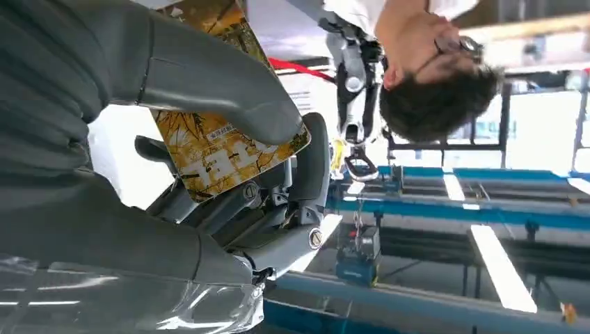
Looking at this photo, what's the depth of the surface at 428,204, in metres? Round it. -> 3.40 metres, roughly.
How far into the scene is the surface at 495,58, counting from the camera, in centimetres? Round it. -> About 227 centimetres from the camera.
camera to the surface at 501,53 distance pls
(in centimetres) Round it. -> About 224 centimetres.
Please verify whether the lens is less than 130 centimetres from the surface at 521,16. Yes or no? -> no
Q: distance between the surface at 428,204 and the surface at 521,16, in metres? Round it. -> Looks like 2.00 metres.
